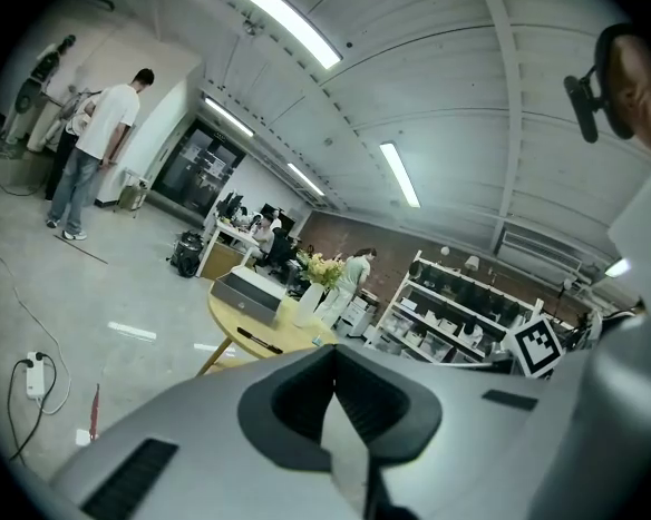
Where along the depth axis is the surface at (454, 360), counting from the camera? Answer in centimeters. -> It's roughly 167.7 cm from the lens.
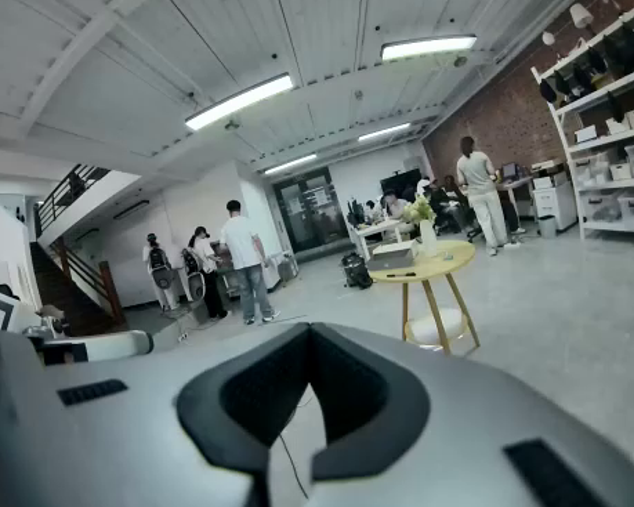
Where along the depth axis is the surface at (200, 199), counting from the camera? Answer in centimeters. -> It's roughly 387.0 cm from the lens.
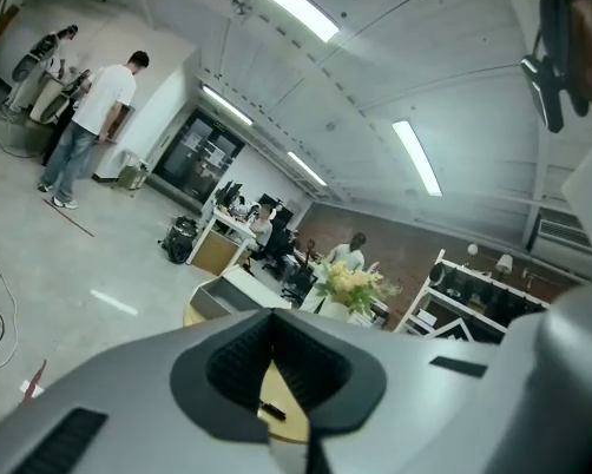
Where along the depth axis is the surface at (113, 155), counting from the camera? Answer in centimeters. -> It's roughly 170.5 cm from the lens.
